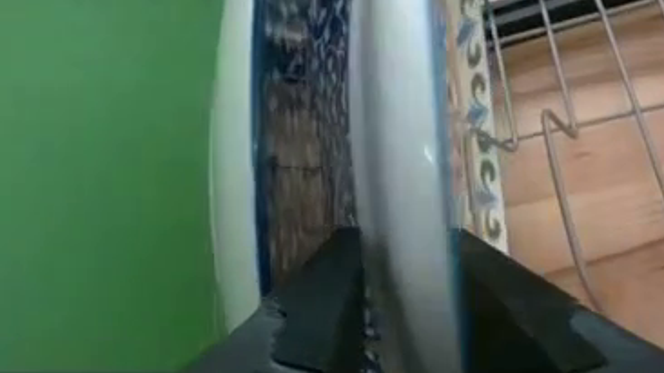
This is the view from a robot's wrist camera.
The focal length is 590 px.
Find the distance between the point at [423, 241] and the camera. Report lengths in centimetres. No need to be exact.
Estimated at 8 cm.
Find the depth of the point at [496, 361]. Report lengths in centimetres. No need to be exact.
Depth: 7 cm.
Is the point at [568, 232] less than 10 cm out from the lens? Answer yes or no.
No
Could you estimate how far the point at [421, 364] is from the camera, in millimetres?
About 82 mm from the camera.
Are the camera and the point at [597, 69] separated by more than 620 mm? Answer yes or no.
No
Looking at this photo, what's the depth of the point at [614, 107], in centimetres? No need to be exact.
Roughly 28 cm.
